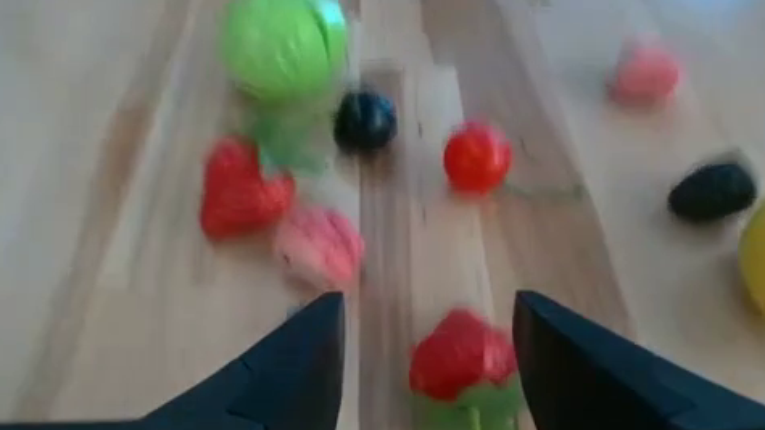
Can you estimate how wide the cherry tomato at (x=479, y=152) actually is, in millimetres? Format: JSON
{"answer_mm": 24}
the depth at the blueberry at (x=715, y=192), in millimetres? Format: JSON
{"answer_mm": 181}
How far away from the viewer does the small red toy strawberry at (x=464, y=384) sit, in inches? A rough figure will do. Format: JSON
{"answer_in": 5}
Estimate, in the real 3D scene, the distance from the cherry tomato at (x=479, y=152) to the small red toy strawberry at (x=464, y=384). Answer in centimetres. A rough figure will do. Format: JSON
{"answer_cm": 9}
